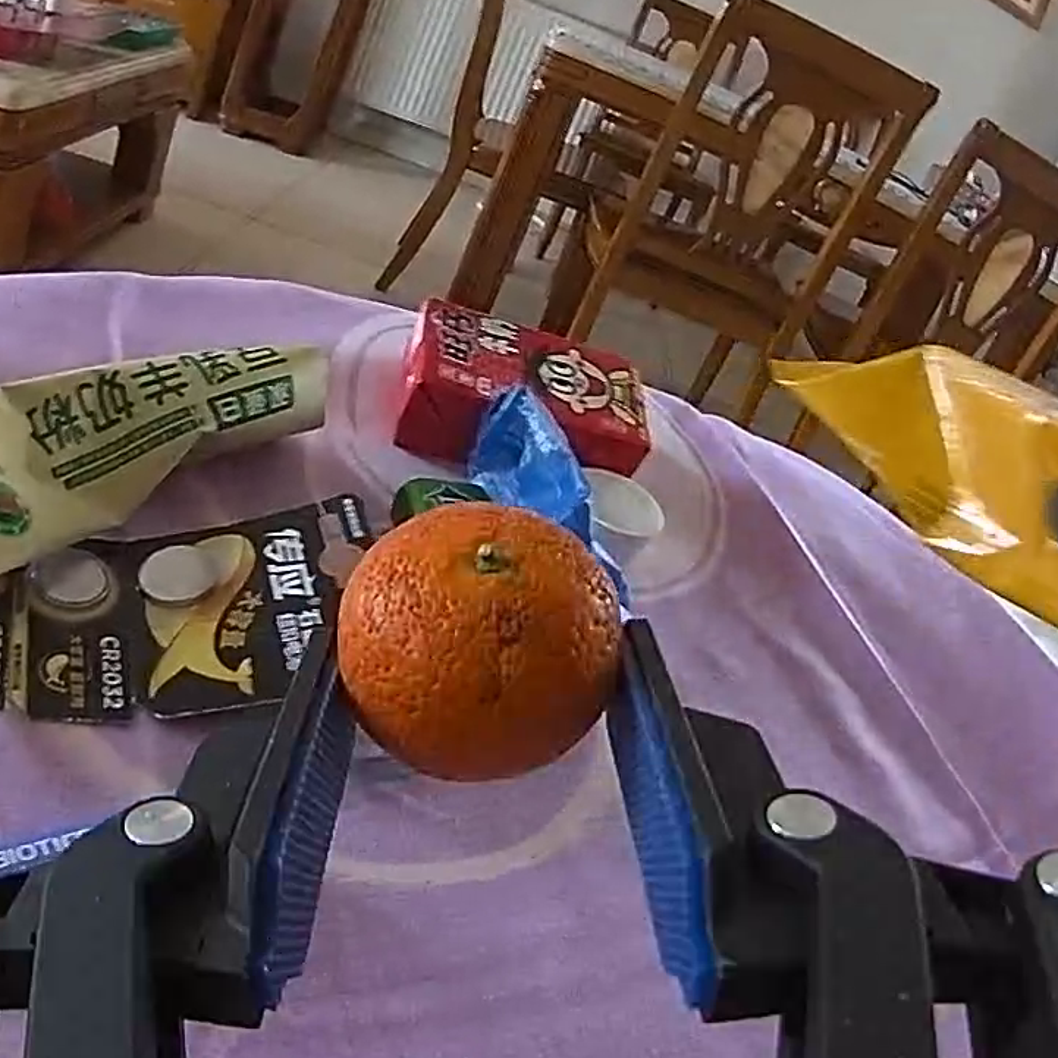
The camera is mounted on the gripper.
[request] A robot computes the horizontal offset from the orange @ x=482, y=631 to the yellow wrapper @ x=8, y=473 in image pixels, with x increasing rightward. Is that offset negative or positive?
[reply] Negative
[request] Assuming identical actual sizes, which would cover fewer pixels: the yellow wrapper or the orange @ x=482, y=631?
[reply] The yellow wrapper
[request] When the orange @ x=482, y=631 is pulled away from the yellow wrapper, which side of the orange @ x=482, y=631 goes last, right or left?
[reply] Left
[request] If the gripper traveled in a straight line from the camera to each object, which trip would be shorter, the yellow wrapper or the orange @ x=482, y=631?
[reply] The orange
